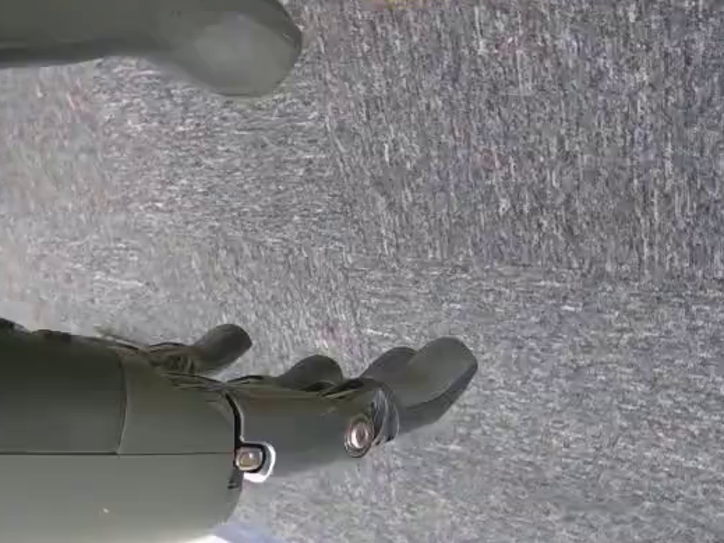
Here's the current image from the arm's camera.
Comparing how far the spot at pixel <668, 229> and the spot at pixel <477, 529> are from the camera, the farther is the spot at pixel <477, 529>.
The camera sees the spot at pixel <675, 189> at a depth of 58 centimeters.
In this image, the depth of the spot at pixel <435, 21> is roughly 63 centimeters.
